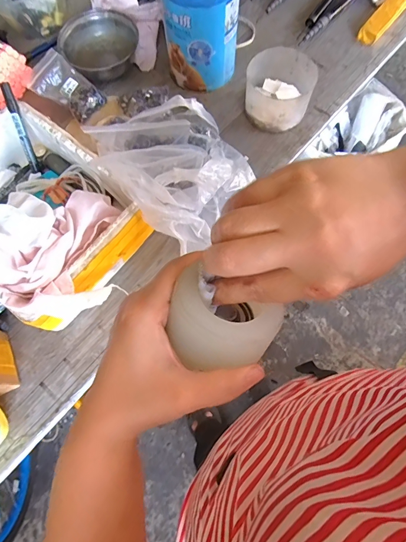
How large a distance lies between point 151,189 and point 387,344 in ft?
3.762

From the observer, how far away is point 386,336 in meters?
1.282

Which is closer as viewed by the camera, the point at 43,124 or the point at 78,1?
the point at 43,124

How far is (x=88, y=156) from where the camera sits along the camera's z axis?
0.503m

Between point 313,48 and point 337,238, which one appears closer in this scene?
point 337,238

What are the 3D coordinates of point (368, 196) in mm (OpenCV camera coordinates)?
(83, -38, 175)

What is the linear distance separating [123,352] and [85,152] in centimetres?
39.1

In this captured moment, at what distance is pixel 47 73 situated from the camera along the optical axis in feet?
1.989

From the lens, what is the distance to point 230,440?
433 millimetres

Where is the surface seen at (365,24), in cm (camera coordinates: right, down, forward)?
(32.0, -48.5, 68.4)

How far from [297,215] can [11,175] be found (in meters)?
0.565

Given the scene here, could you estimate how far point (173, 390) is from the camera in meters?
0.202

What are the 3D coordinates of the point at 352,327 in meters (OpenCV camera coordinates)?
(0.570, 0.218, 1.328)

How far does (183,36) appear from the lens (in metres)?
0.560

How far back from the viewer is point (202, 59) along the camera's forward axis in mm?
592

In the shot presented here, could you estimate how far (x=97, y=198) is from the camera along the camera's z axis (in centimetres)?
48.3

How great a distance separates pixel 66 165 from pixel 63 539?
51.0cm

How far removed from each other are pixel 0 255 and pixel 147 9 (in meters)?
0.568

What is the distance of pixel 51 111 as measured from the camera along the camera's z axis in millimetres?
650

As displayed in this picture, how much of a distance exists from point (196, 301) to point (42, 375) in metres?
0.404

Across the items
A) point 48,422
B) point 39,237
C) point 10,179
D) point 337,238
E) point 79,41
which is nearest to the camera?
point 337,238

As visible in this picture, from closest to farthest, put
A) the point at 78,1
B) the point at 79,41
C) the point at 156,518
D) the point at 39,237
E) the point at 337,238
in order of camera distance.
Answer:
the point at 337,238 < the point at 39,237 < the point at 79,41 < the point at 78,1 < the point at 156,518

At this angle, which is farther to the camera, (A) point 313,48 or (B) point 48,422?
(A) point 313,48
